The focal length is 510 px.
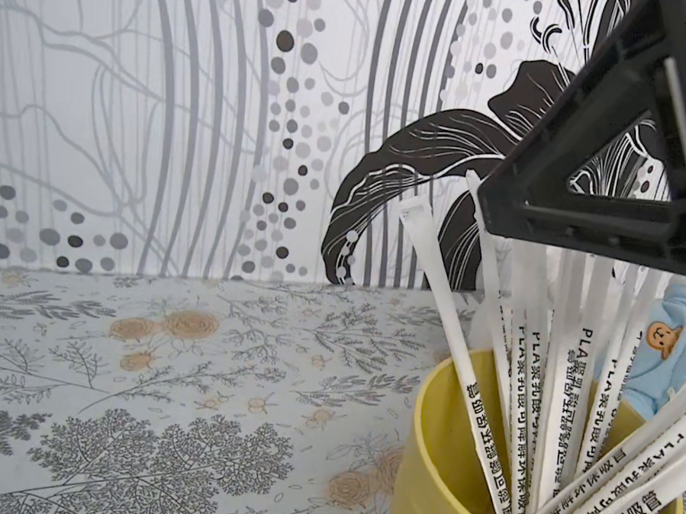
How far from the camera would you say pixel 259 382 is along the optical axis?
43.5cm

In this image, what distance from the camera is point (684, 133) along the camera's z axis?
0.10 m

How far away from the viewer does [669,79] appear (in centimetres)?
10.7

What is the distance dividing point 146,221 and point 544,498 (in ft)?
1.45

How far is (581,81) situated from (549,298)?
0.14 m

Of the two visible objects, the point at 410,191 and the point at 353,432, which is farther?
the point at 410,191

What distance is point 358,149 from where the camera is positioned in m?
0.55

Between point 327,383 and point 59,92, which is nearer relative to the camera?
point 327,383

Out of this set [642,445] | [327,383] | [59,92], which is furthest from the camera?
[59,92]

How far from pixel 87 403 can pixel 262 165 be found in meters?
0.24

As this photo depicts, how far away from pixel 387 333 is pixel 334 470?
6.62 inches

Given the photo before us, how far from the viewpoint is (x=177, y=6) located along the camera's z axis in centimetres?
47.9

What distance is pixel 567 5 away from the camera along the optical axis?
20.28 inches

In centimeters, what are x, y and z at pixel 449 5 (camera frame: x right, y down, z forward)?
(10.5, -22.5, 50.3)

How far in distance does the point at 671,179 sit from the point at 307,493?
308mm

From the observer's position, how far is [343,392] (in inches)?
17.15

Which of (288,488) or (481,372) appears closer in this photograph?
(481,372)

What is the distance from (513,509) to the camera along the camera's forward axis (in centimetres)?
22.9

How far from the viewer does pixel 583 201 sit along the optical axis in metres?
0.14

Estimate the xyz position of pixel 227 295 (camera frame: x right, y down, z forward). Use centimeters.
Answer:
(-9.9, 3.5, 52.8)

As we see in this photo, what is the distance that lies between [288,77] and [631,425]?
41.4 cm

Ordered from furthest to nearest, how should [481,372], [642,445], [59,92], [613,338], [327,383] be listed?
[59,92] > [327,383] > [481,372] > [613,338] > [642,445]

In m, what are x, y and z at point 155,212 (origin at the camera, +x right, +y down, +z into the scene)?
(-0.161, -0.036, 0.549)
